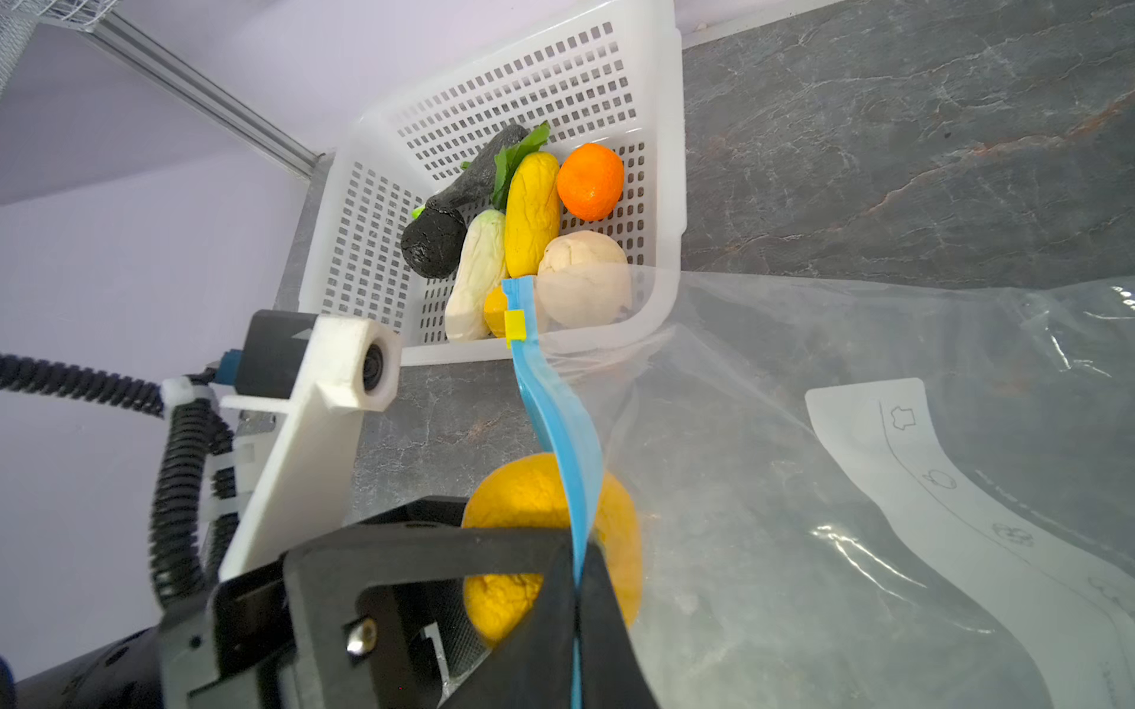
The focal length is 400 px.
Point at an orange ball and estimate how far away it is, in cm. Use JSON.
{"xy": [589, 183], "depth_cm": 33.4}
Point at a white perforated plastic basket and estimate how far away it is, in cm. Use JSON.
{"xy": [593, 72], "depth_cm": 33.3}
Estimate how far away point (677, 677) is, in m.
0.261
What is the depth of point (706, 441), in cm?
29.0
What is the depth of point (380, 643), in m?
0.102
